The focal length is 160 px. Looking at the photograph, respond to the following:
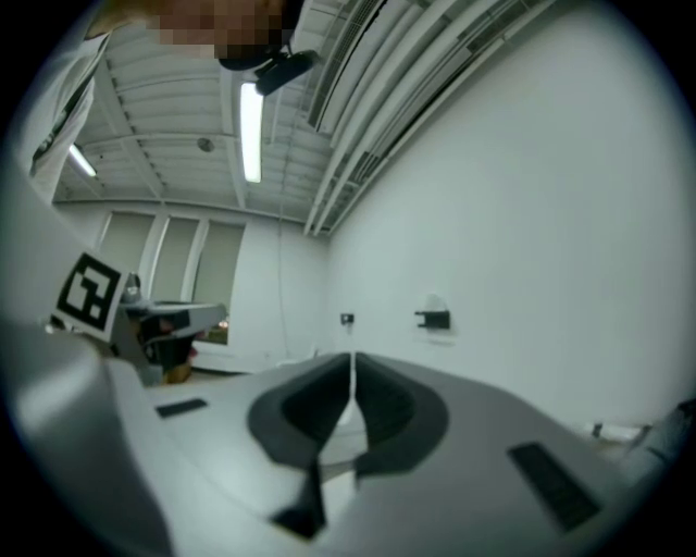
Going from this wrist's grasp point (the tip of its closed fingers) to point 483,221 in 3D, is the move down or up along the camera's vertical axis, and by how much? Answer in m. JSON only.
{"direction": "up", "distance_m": 0.296}

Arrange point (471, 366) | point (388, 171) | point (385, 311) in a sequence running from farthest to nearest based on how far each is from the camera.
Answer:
point (388, 171), point (385, 311), point (471, 366)

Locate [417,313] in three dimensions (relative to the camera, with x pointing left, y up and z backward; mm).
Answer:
(-354, -226, -853)

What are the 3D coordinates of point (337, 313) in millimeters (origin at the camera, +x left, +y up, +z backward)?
(210, -569, -2225)

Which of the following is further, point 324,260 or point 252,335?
point 324,260

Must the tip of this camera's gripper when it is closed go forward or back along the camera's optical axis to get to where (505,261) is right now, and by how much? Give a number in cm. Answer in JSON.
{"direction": "forward", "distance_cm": 42.6}

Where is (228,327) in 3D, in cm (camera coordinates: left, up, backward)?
(187.6, -83.5, -206.2)

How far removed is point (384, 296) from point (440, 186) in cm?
88.9

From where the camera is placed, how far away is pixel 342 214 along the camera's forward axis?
2.323 metres

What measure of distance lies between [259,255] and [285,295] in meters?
0.817

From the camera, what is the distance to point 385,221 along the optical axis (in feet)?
4.645

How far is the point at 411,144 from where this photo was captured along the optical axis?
3.754ft

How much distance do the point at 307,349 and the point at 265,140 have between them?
295.8cm

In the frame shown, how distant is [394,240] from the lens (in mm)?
1266

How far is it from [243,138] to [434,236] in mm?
1856

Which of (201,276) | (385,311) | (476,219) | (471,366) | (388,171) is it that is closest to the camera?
(471,366)

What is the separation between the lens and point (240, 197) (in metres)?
2.102

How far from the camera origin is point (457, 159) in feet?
2.475

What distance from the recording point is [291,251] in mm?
2791

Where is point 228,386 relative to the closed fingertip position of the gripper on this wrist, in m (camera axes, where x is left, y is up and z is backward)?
(0.048, 0.003, 0.053)

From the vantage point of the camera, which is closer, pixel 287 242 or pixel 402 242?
pixel 402 242

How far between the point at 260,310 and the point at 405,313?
2.235 m

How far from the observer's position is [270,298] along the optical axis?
2.446 meters

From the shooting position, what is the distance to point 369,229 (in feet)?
5.502

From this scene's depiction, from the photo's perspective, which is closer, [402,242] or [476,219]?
[476,219]

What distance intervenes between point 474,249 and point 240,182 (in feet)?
8.875

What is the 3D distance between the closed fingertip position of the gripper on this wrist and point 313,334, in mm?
2717
